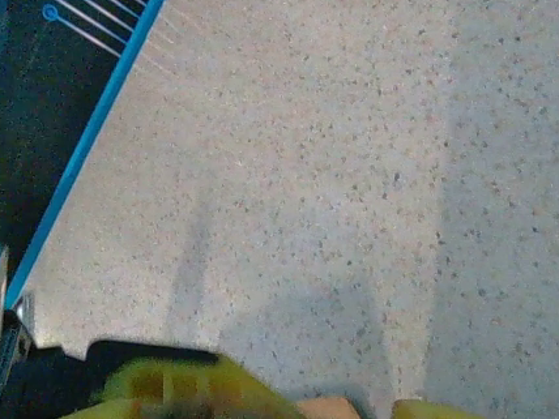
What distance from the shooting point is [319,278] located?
0.939 ft

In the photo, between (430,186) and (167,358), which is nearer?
(167,358)

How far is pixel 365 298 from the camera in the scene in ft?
0.856

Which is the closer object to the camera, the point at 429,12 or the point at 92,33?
the point at 429,12

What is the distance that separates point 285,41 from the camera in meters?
0.397

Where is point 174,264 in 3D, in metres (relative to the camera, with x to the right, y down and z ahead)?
(-0.081, 0.042, 0.390)

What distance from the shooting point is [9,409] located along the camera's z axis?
0.425ft

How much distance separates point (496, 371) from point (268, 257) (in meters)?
0.153

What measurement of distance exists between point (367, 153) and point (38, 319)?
42.0cm

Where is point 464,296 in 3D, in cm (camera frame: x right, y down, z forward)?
(8.1, 3.9, 22.5)

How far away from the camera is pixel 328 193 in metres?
0.306

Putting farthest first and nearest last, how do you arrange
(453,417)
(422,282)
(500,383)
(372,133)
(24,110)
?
(24,110)
(372,133)
(422,282)
(500,383)
(453,417)

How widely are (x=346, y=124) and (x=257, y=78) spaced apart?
116 millimetres

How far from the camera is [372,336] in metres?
0.249

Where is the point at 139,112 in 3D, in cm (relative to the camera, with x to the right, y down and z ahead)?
(-14.9, -10.2, 54.1)

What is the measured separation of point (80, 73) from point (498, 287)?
0.596 m

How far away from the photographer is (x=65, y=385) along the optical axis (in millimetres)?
136

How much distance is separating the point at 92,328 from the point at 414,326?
0.316 m

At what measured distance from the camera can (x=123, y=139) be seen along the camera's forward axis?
1.788 feet

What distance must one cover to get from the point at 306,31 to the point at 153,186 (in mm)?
189

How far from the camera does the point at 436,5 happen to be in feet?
0.990

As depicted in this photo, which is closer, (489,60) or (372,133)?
(489,60)

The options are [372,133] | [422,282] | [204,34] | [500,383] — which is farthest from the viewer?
[204,34]
